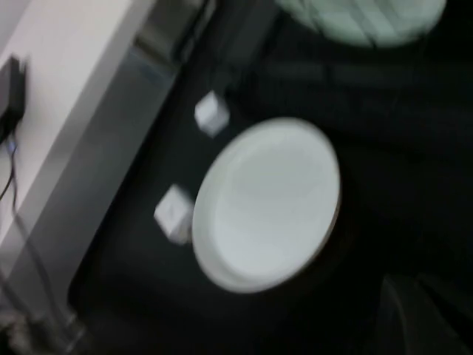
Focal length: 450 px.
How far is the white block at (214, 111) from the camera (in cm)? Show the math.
Actual size ≈ 4.6 cm
Edges: (199, 127), (224, 102)
Size in the image = √((224 - 199)² + (127 - 102)²) = 35 px
Depth = focal length · actual size / size in the image = 450 · 4.6 / 35 = 59.1 cm
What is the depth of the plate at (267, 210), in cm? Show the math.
Actual size ≈ 19.6 cm
Edges: (230, 291), (303, 121)
Size in the image = √((303 - 230)² + (291 - 121)²) = 185 px
Depth = focal length · actual size / size in the image = 450 · 19.6 / 185 = 47.7 cm
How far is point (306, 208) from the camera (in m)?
0.44
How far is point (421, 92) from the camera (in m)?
0.40
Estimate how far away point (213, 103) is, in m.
0.58
